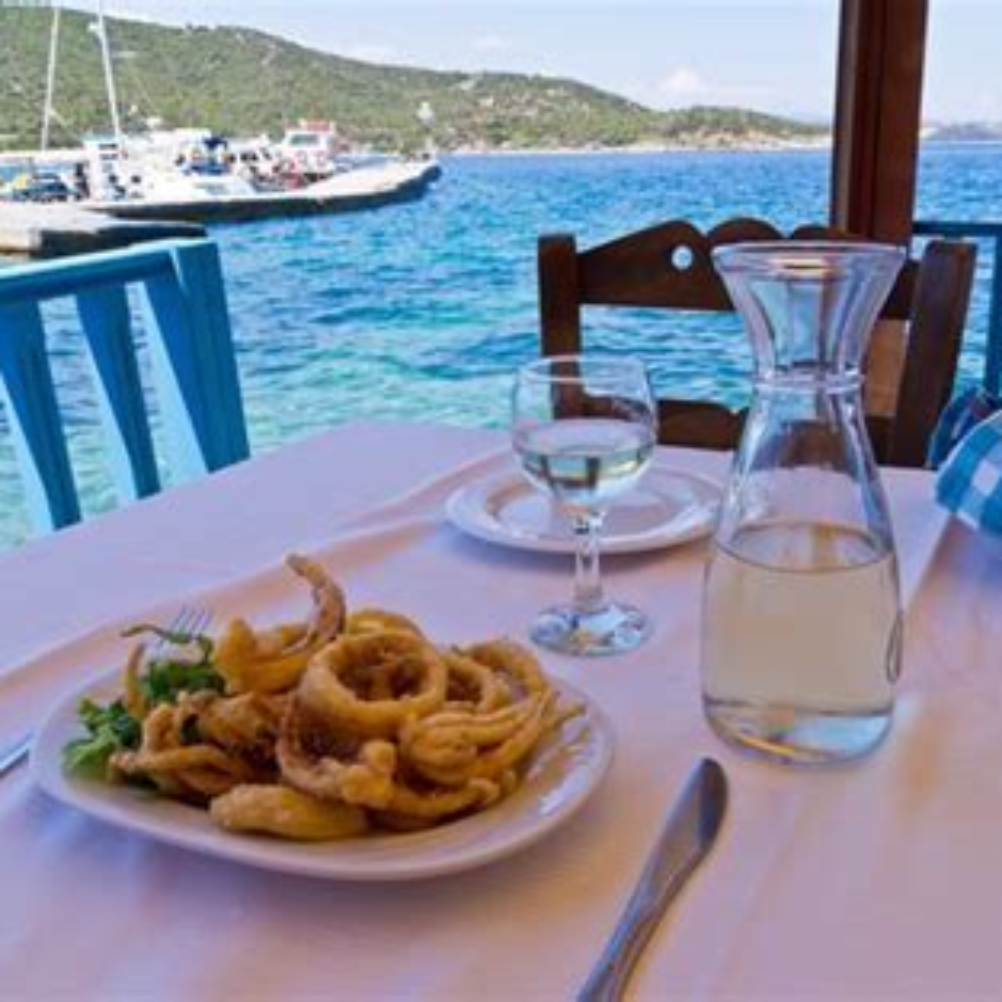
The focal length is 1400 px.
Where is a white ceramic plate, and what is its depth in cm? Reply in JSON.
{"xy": [363, 853], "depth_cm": 51.7}
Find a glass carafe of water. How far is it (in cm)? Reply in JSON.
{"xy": [805, 517], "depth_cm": 64.5}
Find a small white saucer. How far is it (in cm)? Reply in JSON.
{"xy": [622, 523], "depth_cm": 87.8}
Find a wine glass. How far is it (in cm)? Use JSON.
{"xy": [584, 478], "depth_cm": 72.4}
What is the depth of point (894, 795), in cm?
59.0
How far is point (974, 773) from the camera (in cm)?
60.6
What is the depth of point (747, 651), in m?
0.615
